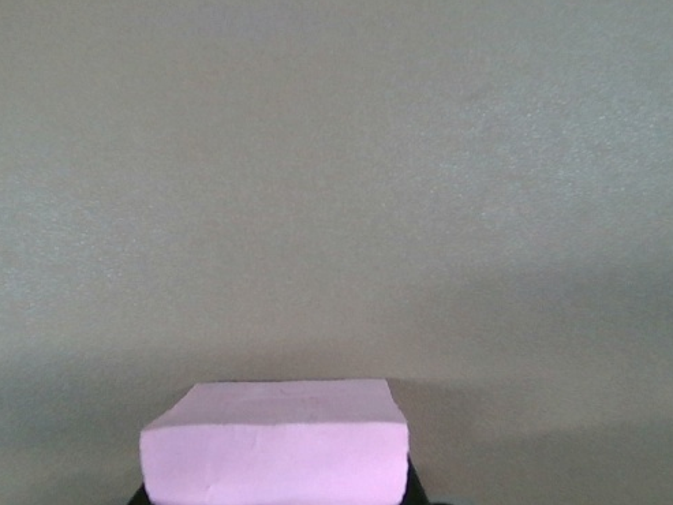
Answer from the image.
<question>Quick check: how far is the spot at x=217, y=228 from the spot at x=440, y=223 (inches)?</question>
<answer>3.0</answer>
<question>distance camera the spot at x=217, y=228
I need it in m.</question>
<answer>0.181</answer>
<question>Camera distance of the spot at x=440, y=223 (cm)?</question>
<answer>18.0</answer>
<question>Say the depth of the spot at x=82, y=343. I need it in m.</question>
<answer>0.180</answer>
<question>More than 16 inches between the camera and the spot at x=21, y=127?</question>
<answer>No.</answer>
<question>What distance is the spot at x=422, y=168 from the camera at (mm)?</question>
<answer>181</answer>
